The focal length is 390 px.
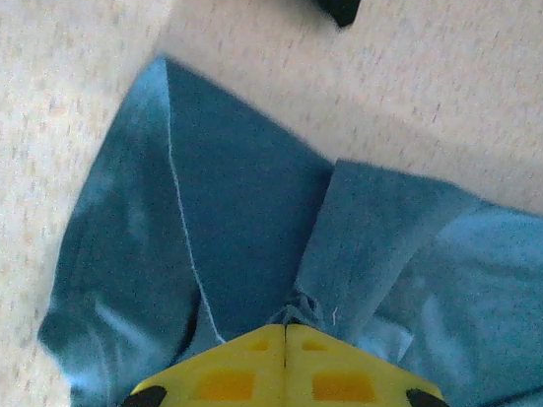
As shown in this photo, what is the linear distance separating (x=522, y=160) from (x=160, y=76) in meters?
0.336

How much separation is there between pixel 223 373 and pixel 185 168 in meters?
0.163

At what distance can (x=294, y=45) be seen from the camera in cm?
25.9

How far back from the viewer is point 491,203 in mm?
338

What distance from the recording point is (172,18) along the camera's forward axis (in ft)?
0.743

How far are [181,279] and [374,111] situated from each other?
18.4 centimetres

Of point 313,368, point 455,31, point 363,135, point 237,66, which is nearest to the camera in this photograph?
point 313,368

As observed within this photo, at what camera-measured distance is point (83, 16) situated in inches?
8.17

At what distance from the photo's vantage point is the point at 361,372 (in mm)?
69

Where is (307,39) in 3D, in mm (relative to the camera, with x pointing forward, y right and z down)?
(263, 25, -112)

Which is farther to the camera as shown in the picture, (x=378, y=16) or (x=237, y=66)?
(x=378, y=16)

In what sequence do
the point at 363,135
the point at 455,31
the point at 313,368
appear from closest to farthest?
the point at 313,368 → the point at 363,135 → the point at 455,31

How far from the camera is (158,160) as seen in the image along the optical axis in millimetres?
222

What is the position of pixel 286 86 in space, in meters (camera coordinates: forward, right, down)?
(0.257, 0.010, -0.078)

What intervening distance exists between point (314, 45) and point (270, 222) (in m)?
0.129

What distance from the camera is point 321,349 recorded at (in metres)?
0.077

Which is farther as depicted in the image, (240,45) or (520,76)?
(520,76)

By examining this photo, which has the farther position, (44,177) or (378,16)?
(378,16)

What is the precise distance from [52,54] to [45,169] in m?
0.061

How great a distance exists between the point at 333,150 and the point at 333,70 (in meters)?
0.057

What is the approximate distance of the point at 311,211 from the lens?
0.248 meters

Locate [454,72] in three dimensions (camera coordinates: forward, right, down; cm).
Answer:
(32.0, 15.5, -11.1)

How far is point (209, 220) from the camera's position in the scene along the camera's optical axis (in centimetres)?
21.5
